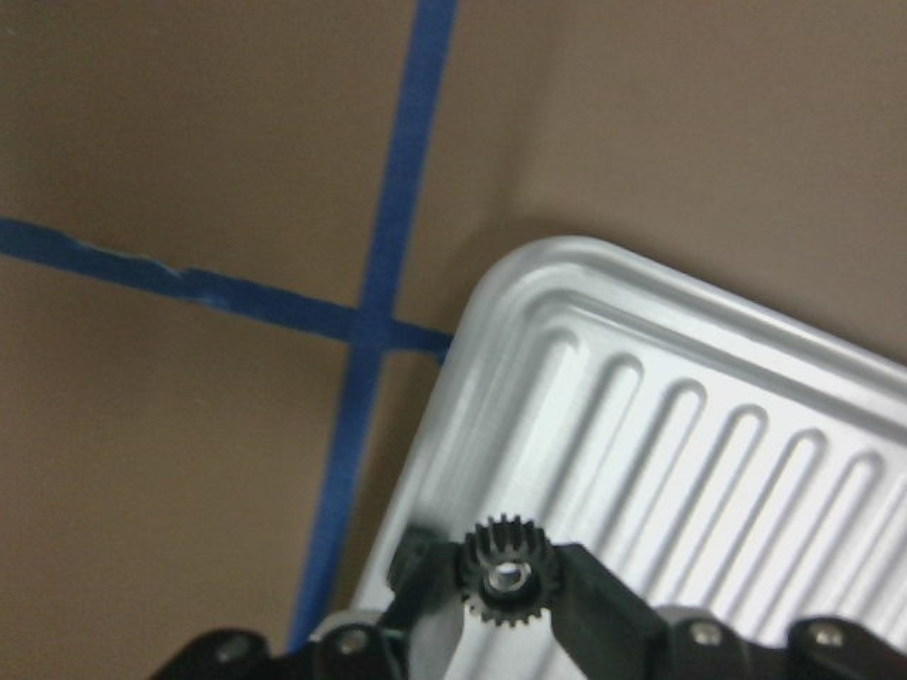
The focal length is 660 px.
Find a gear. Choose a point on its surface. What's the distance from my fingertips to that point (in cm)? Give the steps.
Where the fingertips would meet: pixel (504, 577), depth: about 16.0 cm
Gear: pixel (508, 563), depth: about 15.1 cm
Forward = object depth - fingertip depth = 15.1 - 16.0 = -0.9 cm
Right of the fingertips: about 0.0 cm
Down from the fingertips: about -0.6 cm
Distance = sqrt(forward^2 + right^2 + down^2) = sqrt((-0.9)^2 + 0.0^2 + (-0.6)^2) = 1.1 cm
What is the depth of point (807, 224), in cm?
18.0
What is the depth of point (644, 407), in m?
0.189
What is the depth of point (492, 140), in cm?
17.3
